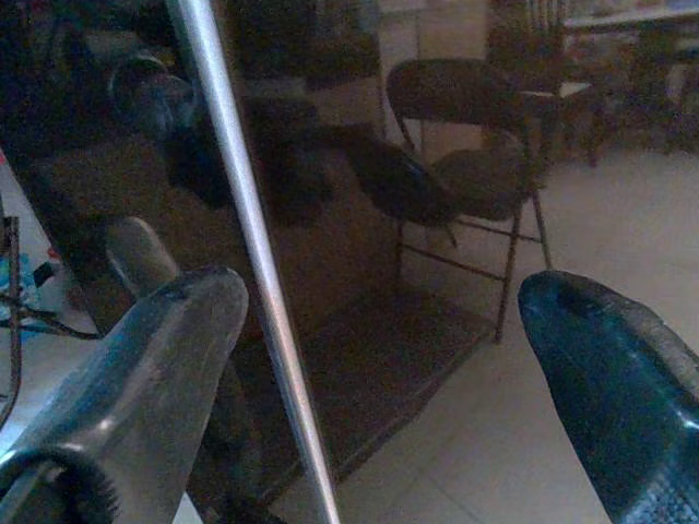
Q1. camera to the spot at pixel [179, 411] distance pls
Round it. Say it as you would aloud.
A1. seven centimetres

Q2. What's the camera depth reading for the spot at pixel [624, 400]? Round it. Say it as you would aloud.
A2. seven centimetres

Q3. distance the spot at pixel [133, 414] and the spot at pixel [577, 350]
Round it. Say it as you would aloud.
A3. seven centimetres

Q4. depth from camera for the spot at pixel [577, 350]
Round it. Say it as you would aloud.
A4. eight centimetres

